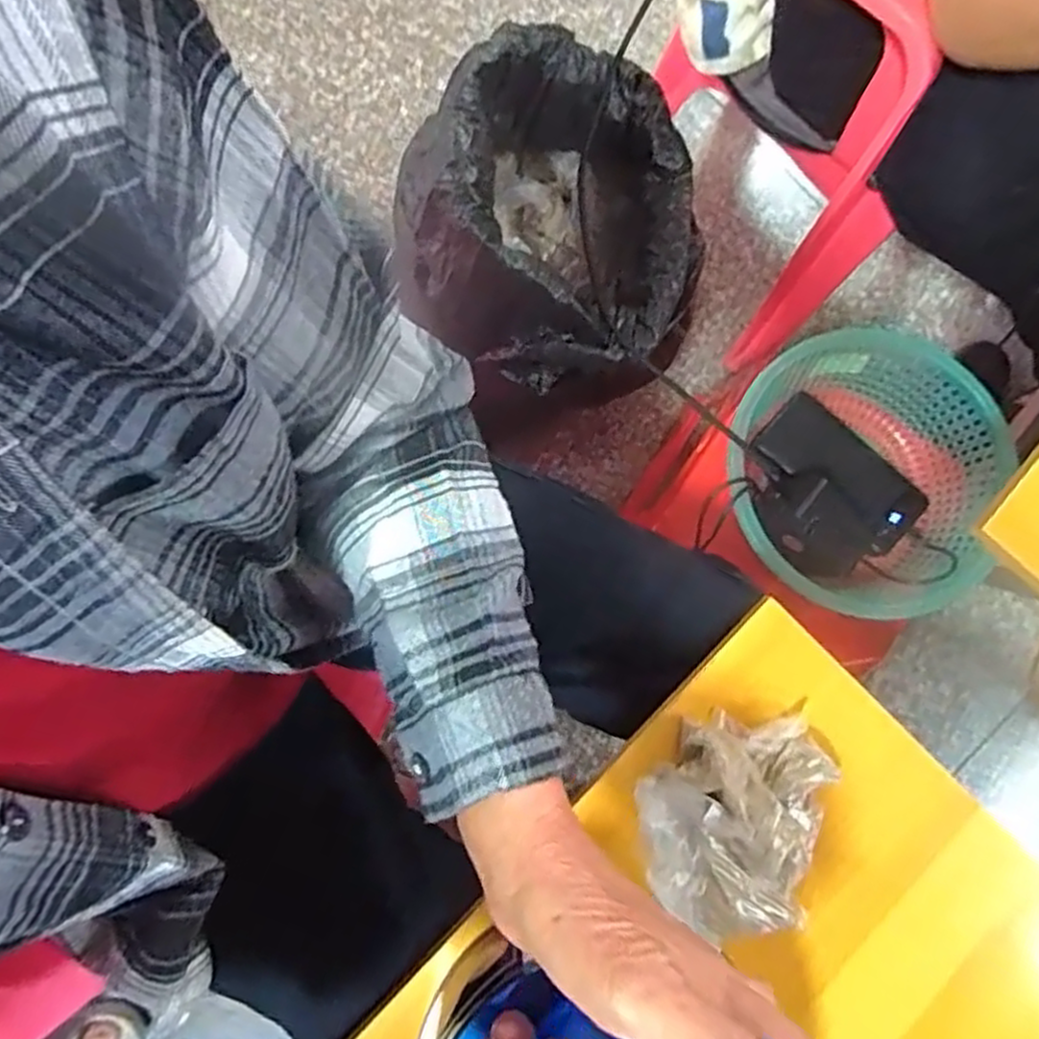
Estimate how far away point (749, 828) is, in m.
0.37
